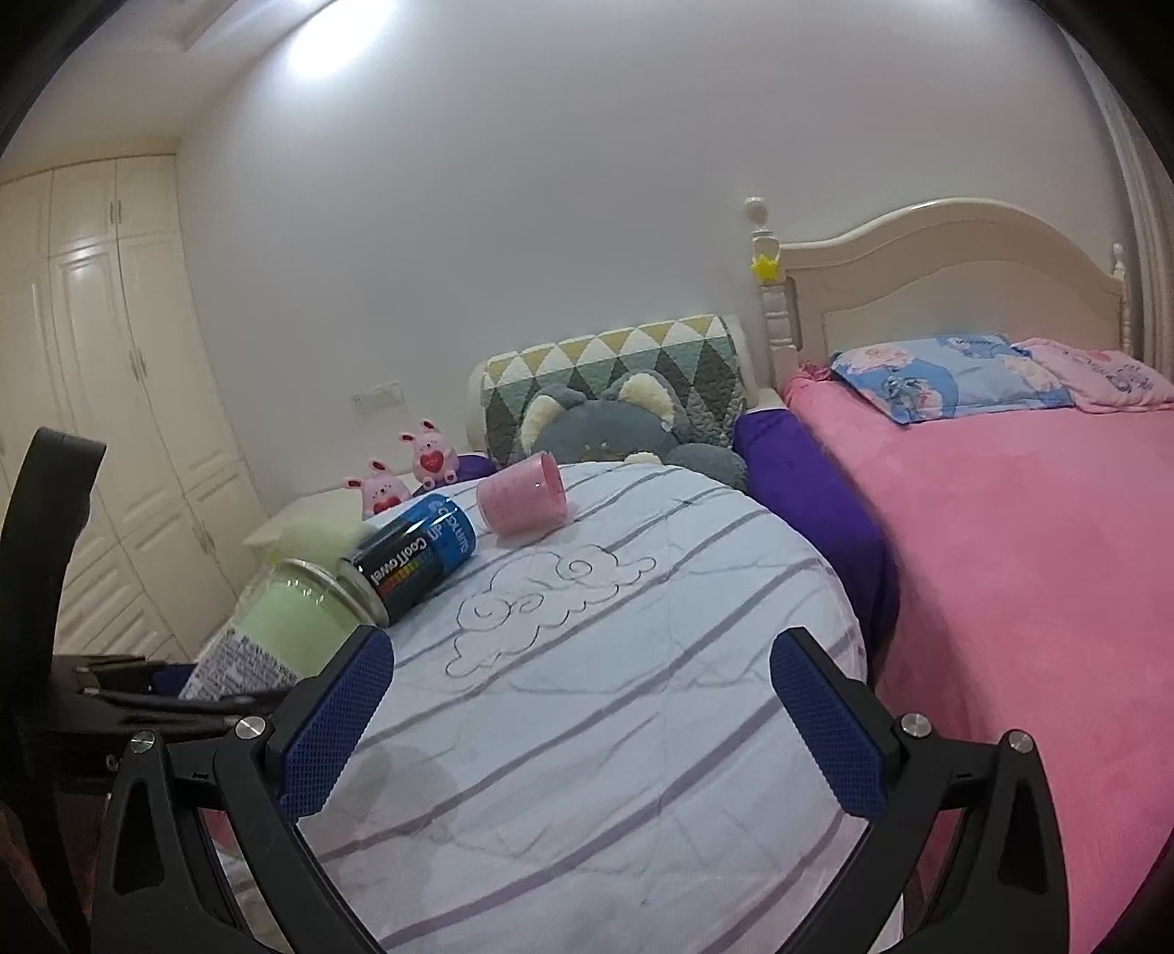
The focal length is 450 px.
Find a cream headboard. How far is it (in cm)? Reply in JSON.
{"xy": [882, 276], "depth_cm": 91.7}
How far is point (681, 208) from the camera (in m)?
0.995
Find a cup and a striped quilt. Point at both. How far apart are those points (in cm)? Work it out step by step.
Cup: at (523, 498), depth ≈ 38.6 cm
Striped quilt: at (580, 763), depth ≈ 18.3 cm
Offset across the image ≈ 13.2 cm
Depth offset = 38.6 - 18.3 = 20.3 cm
Distance = √(offset across the image² + depth offset²) = √(13.2² + 20.3²) = 24.2 cm
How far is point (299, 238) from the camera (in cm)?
118.4
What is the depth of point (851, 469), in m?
0.675
